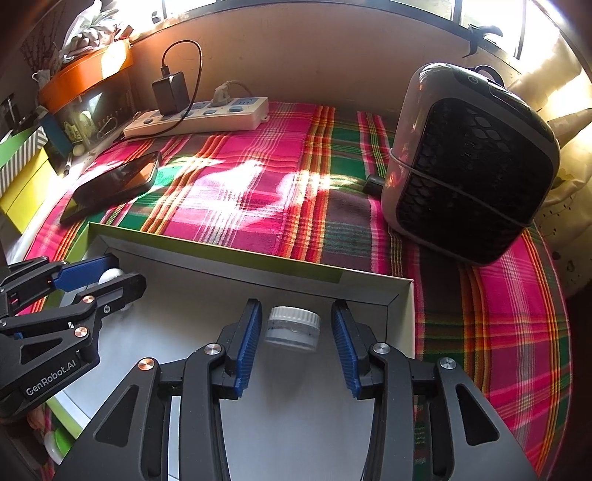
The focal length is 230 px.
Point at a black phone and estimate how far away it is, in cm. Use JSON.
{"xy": [111, 183], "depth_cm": 20.0}
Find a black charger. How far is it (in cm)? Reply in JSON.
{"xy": [171, 94], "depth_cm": 24.4}
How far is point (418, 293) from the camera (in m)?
0.138
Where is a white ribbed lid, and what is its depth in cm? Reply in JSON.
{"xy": [295, 314], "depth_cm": 10.4}
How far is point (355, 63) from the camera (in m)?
0.273
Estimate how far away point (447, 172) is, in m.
0.104
